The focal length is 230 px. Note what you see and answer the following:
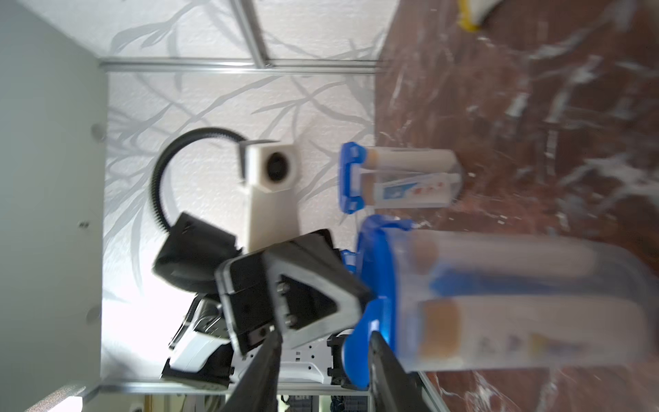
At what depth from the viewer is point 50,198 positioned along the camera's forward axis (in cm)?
65.7

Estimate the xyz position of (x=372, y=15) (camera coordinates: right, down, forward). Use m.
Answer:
(0.136, -0.482, 0.622)

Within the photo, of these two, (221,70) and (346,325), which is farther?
(221,70)

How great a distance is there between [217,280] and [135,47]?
0.94 m

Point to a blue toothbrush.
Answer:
(499, 283)

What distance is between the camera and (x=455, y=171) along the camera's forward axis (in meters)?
0.28

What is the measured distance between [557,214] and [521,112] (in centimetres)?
8.9

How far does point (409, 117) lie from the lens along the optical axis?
1.501 ft

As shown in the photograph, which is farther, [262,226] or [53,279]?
[53,279]

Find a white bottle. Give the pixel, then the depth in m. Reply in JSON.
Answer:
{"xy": [517, 335], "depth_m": 0.108}

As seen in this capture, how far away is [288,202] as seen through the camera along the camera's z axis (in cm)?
19.0

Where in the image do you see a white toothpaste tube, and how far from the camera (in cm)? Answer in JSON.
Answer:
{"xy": [411, 189], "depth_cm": 28.8}

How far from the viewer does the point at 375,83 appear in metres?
0.75

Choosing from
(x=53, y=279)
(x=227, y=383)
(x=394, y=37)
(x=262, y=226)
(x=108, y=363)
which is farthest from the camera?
(x=108, y=363)

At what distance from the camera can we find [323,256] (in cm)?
15.3

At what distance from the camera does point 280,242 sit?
0.20 meters

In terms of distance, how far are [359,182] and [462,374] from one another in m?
0.25

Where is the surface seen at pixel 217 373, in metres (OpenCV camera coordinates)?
(-0.192, 0.285, 0.426)

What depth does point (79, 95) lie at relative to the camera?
0.73 meters

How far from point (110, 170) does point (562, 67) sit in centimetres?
111.9
